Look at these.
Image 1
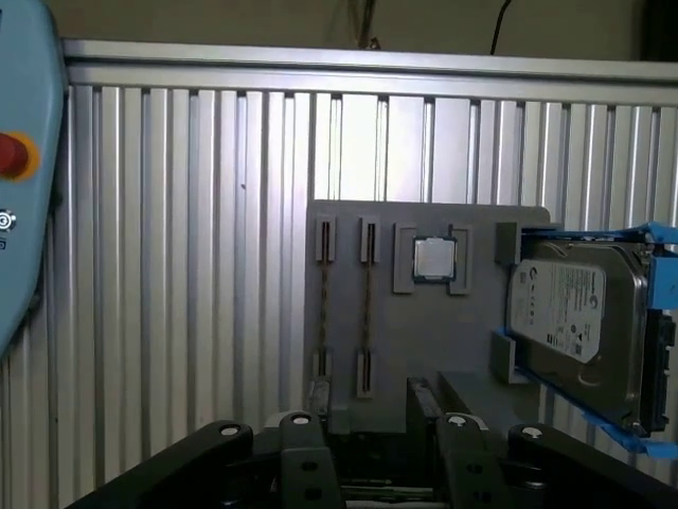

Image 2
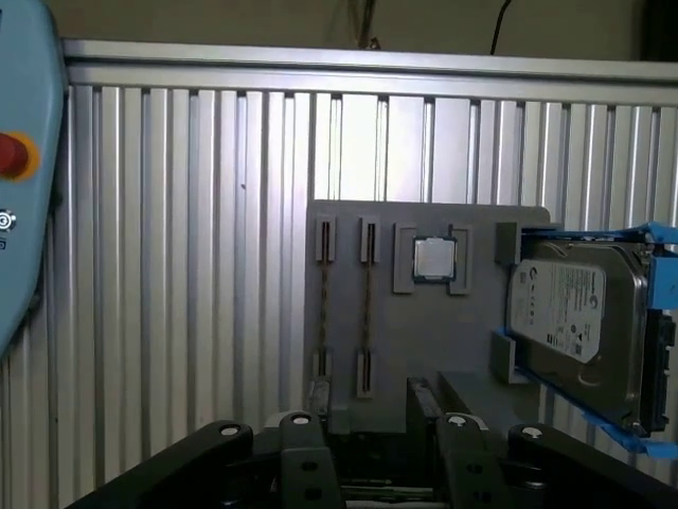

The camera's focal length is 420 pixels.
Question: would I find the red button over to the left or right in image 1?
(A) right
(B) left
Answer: B

